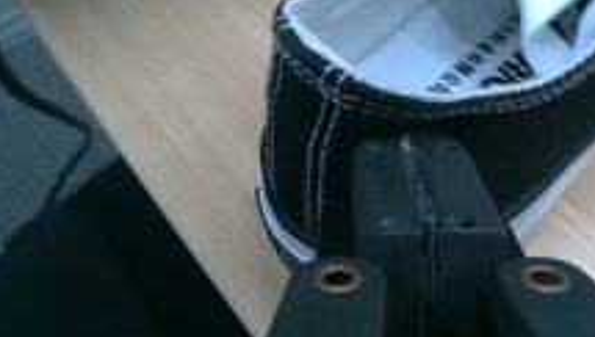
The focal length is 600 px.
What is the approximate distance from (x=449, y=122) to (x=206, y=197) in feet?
0.294

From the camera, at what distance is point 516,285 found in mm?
69

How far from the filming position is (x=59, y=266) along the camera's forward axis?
0.242 meters

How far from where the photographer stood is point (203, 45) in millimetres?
210

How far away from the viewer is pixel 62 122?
1021mm

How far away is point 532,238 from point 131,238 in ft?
0.499

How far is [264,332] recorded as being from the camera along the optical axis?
158 mm

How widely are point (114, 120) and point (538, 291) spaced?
6.27 inches

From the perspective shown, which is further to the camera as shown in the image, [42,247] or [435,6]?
[42,247]

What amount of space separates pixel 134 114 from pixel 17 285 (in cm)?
9.2

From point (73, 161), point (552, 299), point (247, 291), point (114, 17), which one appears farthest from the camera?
point (73, 161)

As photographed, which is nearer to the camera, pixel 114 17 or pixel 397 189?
pixel 397 189

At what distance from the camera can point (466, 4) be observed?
0.603ft

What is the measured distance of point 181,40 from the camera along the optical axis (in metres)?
0.213

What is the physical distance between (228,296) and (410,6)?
0.326 ft

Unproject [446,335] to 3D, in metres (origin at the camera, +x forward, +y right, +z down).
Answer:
(0.079, 0.020, 0.022)

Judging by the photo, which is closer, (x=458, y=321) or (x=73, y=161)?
(x=458, y=321)

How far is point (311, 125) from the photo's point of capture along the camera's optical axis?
113 mm

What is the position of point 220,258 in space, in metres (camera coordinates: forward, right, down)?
(0.170, -0.021, 0.025)

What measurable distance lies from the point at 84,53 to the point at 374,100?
144mm

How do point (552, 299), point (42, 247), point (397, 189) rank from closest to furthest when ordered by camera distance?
point (552, 299) < point (397, 189) < point (42, 247)

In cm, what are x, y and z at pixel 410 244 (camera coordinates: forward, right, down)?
(7.8, 1.5, 1.0)

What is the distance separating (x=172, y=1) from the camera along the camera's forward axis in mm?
223
